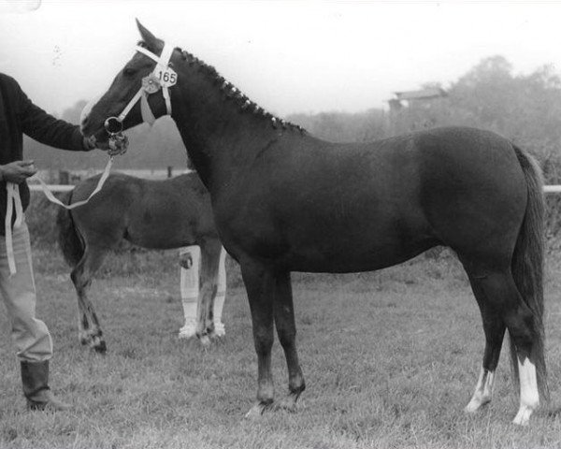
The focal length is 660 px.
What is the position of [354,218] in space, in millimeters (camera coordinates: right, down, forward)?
(446, -36, 3959)

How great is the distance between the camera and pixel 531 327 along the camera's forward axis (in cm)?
384

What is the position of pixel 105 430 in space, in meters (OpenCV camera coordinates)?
(-1.01, 1.19, 3.80)

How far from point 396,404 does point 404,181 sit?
1.49 m

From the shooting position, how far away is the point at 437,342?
633 cm

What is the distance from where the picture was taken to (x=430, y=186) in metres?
3.83

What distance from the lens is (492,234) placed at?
3.76 metres

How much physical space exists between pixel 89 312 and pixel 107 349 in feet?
1.58

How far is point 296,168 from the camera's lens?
4.12 metres

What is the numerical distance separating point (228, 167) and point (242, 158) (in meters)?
0.11

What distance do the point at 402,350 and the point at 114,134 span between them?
3.35m

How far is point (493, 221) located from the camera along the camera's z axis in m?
3.76

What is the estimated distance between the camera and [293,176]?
4.10m

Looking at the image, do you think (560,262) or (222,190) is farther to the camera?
(560,262)

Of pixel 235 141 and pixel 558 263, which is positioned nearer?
pixel 235 141

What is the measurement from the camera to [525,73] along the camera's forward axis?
33.4 ft

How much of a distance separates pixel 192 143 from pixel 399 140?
1.38 m

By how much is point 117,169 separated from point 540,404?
7.04 meters

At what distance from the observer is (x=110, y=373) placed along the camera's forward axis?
5.38 m

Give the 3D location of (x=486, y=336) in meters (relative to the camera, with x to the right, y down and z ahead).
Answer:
(1.33, 0.72, 4.27)

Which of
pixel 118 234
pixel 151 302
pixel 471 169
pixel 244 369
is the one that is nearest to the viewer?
pixel 471 169

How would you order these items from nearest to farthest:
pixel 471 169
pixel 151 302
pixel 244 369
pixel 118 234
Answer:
pixel 471 169 < pixel 244 369 < pixel 118 234 < pixel 151 302

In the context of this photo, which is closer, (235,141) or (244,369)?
(235,141)
